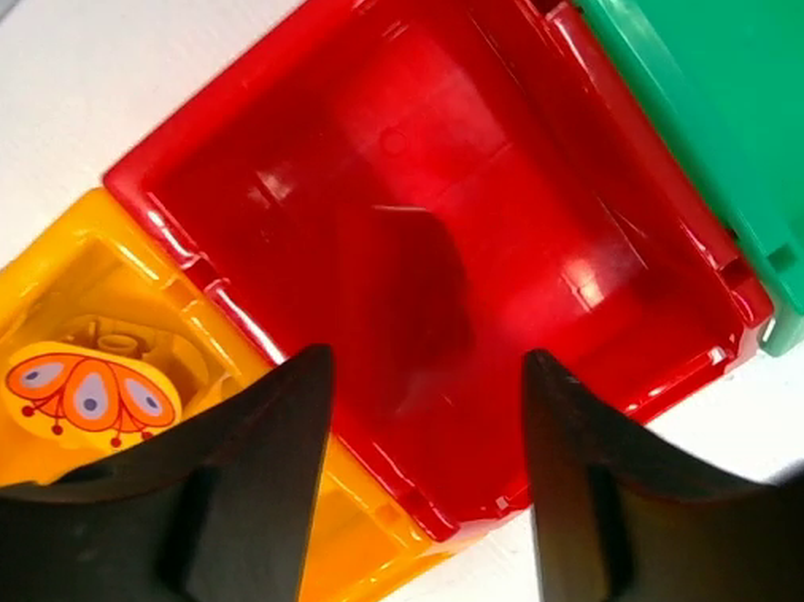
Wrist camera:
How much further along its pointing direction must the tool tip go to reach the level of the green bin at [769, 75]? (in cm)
11.9 cm
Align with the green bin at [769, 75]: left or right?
right
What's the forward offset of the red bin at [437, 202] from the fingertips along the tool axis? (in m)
0.091 m
